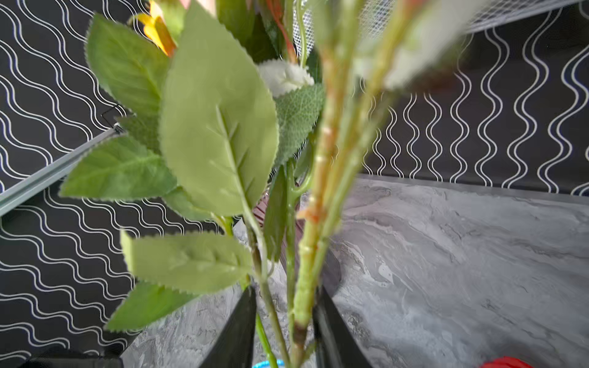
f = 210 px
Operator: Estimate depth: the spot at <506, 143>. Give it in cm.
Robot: 37.0 cm
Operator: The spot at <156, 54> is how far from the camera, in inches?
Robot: 4.0 in
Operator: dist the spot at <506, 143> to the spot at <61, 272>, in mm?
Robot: 944 mm
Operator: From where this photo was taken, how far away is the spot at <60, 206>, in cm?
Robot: 45.1 cm
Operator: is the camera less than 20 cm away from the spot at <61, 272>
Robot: nope
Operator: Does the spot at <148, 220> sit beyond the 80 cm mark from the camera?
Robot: nope
